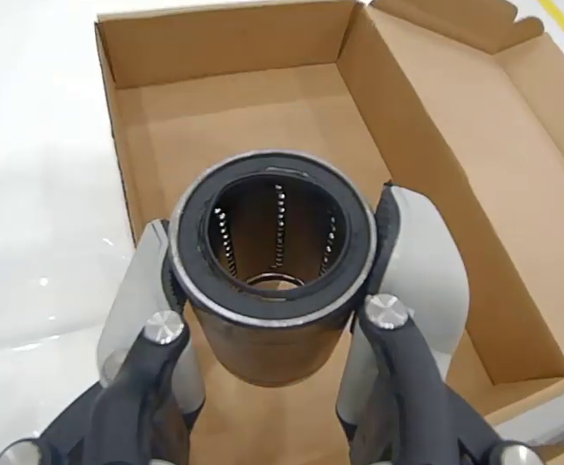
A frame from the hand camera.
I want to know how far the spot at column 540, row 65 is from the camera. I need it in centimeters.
roughly 42.2 centimeters
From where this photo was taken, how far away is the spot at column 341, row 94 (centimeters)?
roughly 37.0 centimeters
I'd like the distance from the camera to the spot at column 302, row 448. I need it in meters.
roughly 0.246 meters
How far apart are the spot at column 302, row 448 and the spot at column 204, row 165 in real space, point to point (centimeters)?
roughly 20.6 centimeters
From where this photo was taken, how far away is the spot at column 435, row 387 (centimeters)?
roughly 7.4 centimeters
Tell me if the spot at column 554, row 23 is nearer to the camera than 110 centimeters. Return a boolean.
false
